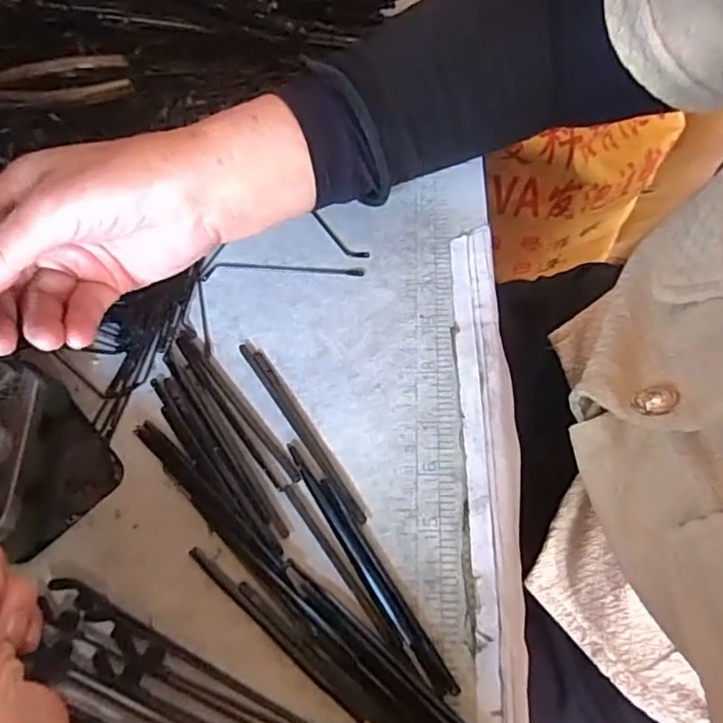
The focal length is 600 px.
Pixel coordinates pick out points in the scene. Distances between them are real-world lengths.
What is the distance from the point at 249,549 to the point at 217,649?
4.2 centimetres

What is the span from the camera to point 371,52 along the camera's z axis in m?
0.302

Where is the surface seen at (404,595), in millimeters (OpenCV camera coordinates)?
(18, 100, 258)

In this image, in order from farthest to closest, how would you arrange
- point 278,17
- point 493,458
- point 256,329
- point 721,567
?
point 278,17
point 256,329
point 493,458
point 721,567

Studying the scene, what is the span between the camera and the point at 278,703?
244 millimetres

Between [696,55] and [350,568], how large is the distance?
0.863ft

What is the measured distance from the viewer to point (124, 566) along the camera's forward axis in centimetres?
27.0

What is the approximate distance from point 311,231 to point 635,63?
0.575ft

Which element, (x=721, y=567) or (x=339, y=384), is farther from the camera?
(x=339, y=384)

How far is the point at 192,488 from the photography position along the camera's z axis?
281 mm

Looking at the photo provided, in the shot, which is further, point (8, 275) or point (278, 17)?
point (278, 17)

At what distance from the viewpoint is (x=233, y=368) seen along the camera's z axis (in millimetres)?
304

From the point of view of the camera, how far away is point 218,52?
0.377 m

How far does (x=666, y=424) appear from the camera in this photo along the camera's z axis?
0.241m

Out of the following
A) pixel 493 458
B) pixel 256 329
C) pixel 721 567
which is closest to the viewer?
pixel 721 567

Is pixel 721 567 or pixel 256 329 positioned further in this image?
pixel 256 329

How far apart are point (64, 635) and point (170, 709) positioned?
0.057m

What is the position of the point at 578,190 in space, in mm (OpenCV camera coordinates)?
(229, -180, 636)

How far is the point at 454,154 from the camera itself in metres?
0.330

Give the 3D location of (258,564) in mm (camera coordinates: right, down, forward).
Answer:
(-45, 89, 265)

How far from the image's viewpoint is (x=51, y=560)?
10.67 inches

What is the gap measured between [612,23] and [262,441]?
0.821 ft
